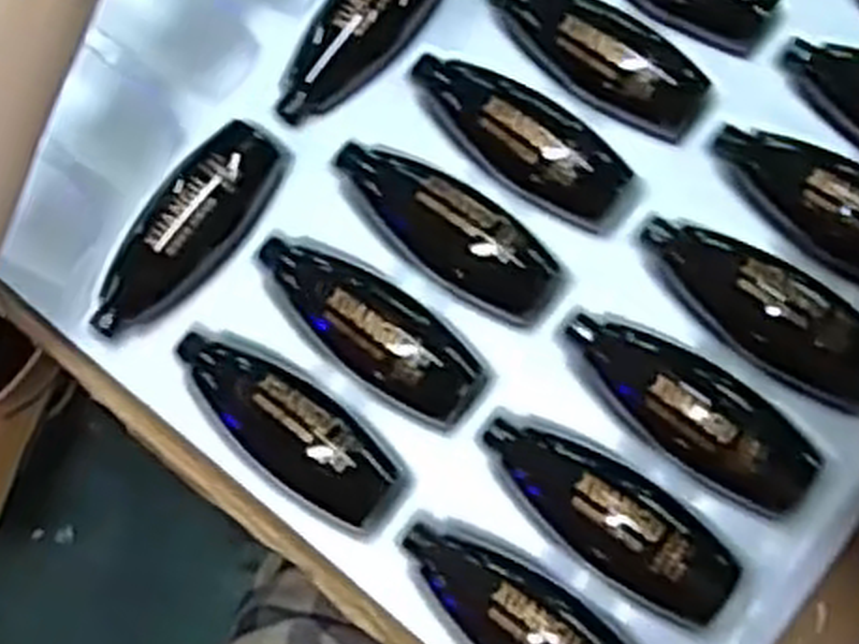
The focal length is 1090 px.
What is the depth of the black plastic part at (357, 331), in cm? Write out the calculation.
Endpoints: (263, 247), (473, 403)
Actual size ~ 10.3 cm
Size in the image = sqrt((473 - 263)**2 + (403 - 247)**2) = 262 px
Depth = focal length * actual size / size in the image = 1090 * 10.3 / 262 = 42.9 cm
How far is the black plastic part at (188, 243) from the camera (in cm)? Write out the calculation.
Endpoints: (267, 133), (101, 334)
Actual size ~ 10.7 cm
Size in the image = sqrt((267 - 101)**2 + (334 - 133)**2) = 261 px
Depth = focal length * actual size / size in the image = 1090 * 10.7 / 261 = 44.7 cm
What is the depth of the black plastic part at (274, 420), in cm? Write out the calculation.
Endpoints: (182, 338), (389, 509)
Actual size ~ 10.5 cm
Size in the image = sqrt((389 - 182)**2 + (509 - 338)**2) = 268 px
Depth = focal length * actual size / size in the image = 1090 * 10.5 / 268 = 42.7 cm
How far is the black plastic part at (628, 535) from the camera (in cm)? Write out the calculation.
Endpoints: (489, 426), (727, 603)
Actual size ~ 10.9 cm
Size in the image = sqrt((727 - 489)**2 + (603 - 426)**2) = 297 px
Depth = focal length * actual size / size in the image = 1090 * 10.9 / 297 = 40.0 cm
